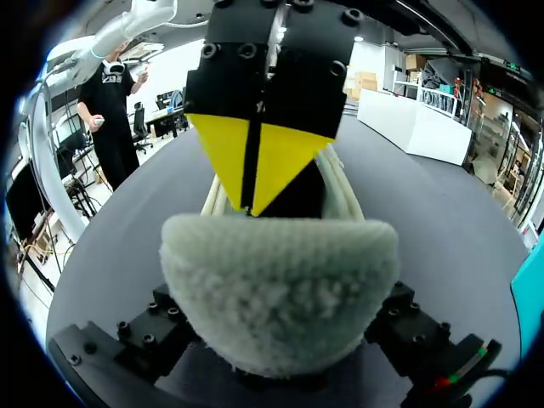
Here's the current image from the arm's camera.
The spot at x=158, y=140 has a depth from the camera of 3309 mm.
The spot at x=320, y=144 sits 48 mm from the camera.
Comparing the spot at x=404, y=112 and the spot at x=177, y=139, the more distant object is the spot at x=177, y=139.
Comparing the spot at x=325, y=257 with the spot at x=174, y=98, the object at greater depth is the spot at x=174, y=98.
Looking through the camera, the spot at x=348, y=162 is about 306 mm away.
